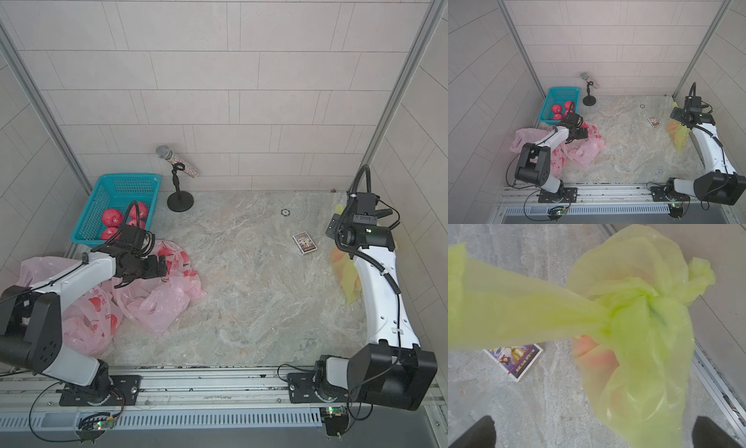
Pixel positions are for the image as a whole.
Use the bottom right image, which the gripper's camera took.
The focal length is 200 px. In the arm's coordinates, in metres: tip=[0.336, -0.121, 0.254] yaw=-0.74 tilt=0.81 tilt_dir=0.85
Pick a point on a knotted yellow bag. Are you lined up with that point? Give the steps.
Knotted yellow bag: at (642, 318)
Spot straight below the gripper: (598, 397)
Offset right in the picture: about 0.031 m
Offset up in the picture: about 0.057 m
Picture right, in the arm's axes = (cos(yaw), sin(yaw)) = (cos(-0.74), sin(-0.74)) = (0.738, -0.674)
Picture up, in the arm's axes = (-sin(yaw), cos(yaw)) = (0.674, 0.738)
Move = offset right * picture right + offset up * picture up = 0.031 * (0.738, -0.674) + 0.057 * (0.674, 0.738) = (0.061, 0.021) m
Goal = tip + move = (0.336, -0.121) + (0.061, 0.021) = (0.397, -0.100) m
Distance to move = sqrt(0.061^2 + 0.021^2) = 0.065 m
Lined up (within 0.02 m)? 0.065 >= 0.02, so no
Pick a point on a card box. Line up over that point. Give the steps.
Card box: at (517, 363)
Spot straight below the gripper: (598, 397)
Offset right in the picture: about -0.130 m
Offset up in the picture: about 0.047 m
Picture right, in the arm's axes = (cos(yaw), sin(yaw)) = (cos(-0.74), sin(-0.74)) = (0.738, -0.674)
Picture up, in the arm's axes = (-sin(yaw), cos(yaw)) = (0.674, 0.738)
Move = offset right * picture right + offset up * picture up = -0.130 * (0.738, -0.674) + 0.047 * (0.674, 0.738) = (-0.064, 0.122) m
Goal = tip + move = (0.336, -0.121) + (-0.064, 0.122) = (0.272, 0.001) m
Distance to move = sqrt((-0.064)^2 + 0.122^2) = 0.138 m
Lined up before the move (within 0.02 m)? 0.138 >= 0.02, so no
